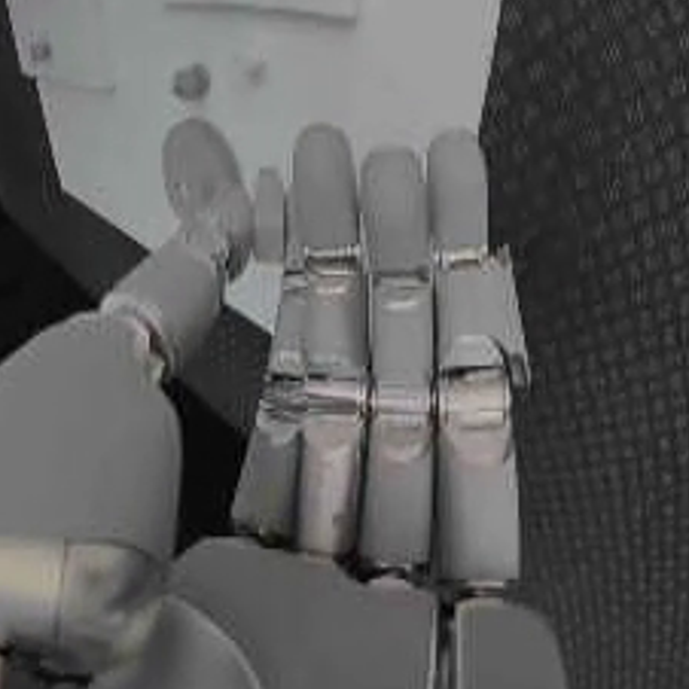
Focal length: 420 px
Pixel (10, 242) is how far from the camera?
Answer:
Around 1020 millimetres.
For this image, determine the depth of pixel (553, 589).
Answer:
Pixel (553, 589) sits about 249 millimetres away.
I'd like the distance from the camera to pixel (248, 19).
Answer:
167 millimetres, roughly.
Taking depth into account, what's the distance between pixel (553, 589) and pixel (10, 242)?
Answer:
1474 millimetres
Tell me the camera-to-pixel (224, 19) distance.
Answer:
172 millimetres from the camera.
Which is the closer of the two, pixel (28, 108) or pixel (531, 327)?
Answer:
Pixel (531, 327) is the nearer one.
